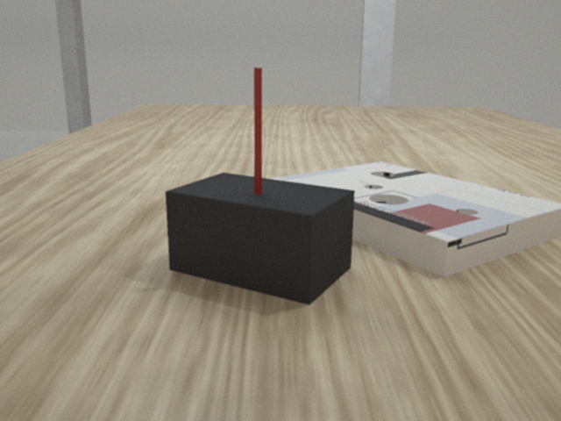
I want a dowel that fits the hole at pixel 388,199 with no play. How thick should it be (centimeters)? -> Roughly 3 centimetres.
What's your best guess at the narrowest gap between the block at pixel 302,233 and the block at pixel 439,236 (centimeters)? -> Roughly 4 centimetres.
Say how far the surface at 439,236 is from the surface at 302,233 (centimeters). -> Roughly 9 centimetres.
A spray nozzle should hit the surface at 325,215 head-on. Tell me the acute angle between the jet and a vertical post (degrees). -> Roughly 90 degrees.
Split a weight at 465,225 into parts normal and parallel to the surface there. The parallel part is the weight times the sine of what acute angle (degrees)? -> Roughly 0 degrees.
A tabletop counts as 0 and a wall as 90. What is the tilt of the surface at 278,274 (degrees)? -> Roughly 90 degrees.
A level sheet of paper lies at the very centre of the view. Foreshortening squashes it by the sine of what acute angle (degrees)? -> Roughly 17 degrees.
